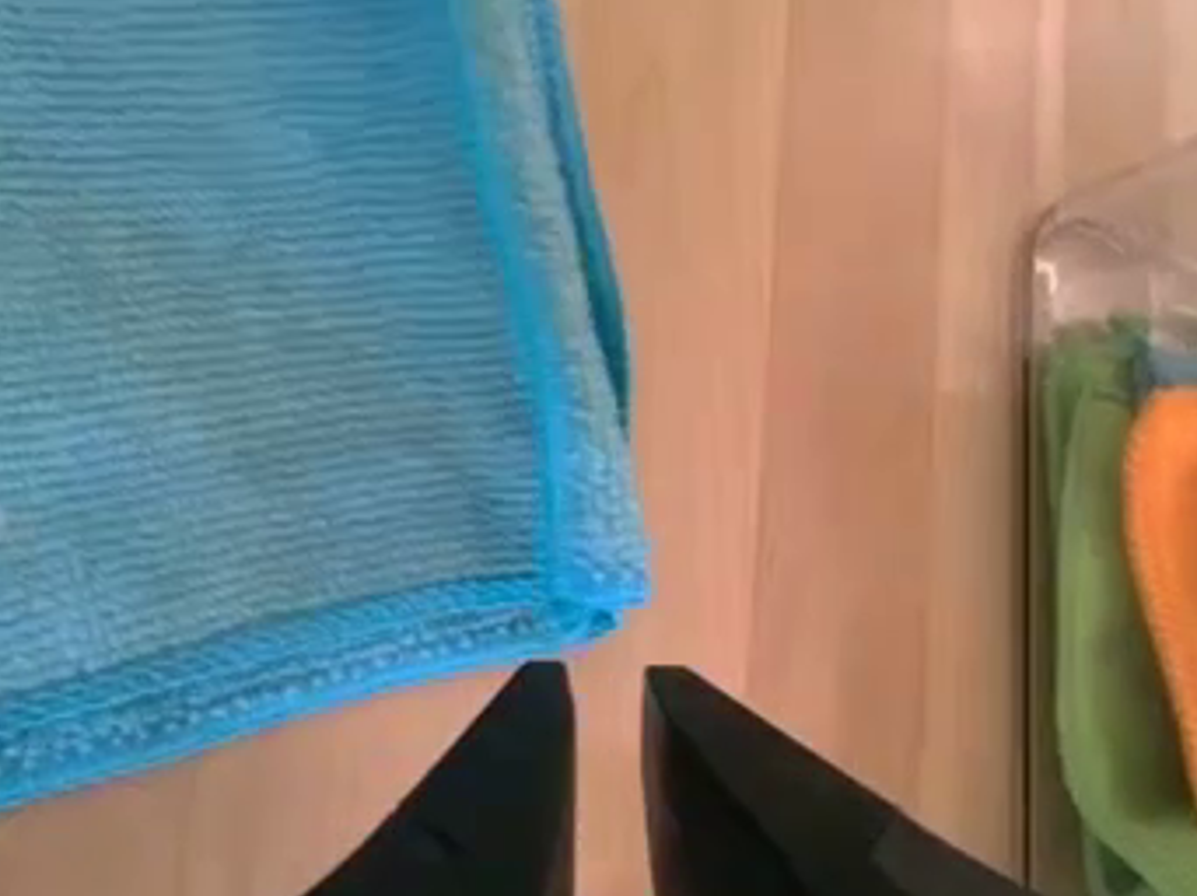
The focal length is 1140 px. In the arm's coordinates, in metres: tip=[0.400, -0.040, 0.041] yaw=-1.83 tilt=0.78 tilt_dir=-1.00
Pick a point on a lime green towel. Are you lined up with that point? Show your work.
Lime green towel: pixel (1097, 680)
Going straight down, the gripper lands at: (342, 740)
Error right in the image ≈ 0.166 m
Error up in the image ≈ 0.013 m
Image right, in the arm's axes = (cos(yaw), sin(yaw)) = (cos(-1.83), sin(-1.83)) = (-0.256, -0.967)
Image up, in the arm's axes = (-sin(yaw), cos(yaw)) = (0.967, -0.256)
Move = error right · image right + error up · image up = 0.166 · (-0.256, -0.967) + 0.013 · (0.967, -0.256) = (-0.030, -0.164) m
New position = tip + move = (0.400, -0.040) + (-0.030, -0.164) = (0.370, -0.204) m
Length of the move = √((-0.030)² + (-0.164)²) = 0.167 m
Lined up (within 0.02 m)? 0.167 ≥ 0.02, so no
